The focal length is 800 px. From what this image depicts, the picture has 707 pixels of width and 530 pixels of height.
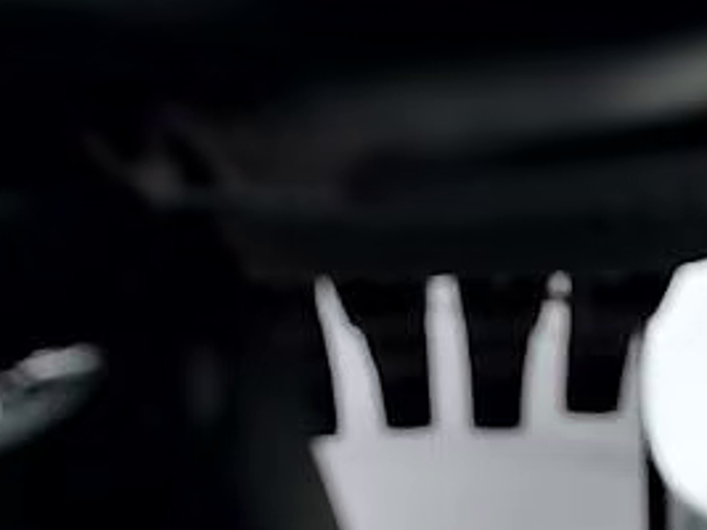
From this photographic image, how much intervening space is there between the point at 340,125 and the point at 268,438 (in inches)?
0.88

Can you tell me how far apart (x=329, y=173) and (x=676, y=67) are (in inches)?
0.93

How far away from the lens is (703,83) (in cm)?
5.0

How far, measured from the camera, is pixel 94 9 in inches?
2.04

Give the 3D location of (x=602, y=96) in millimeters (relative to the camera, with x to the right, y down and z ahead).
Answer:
(16, -10, 51)

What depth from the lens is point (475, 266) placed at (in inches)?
2.95

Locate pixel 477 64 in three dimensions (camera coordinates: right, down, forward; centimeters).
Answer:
(0.8, -1.2, 5.0)

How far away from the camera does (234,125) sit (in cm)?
5.6

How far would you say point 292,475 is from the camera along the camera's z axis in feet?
0.197

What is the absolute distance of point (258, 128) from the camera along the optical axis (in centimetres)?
5.6

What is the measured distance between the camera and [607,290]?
0.383 feet

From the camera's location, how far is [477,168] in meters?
0.057

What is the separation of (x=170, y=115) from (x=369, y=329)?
0.234ft

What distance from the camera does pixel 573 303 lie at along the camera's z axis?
12.3 cm

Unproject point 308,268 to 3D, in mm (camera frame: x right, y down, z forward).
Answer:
(-4, 1, 77)

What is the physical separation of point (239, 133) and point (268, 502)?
25mm

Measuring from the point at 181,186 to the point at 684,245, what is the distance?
4.1cm
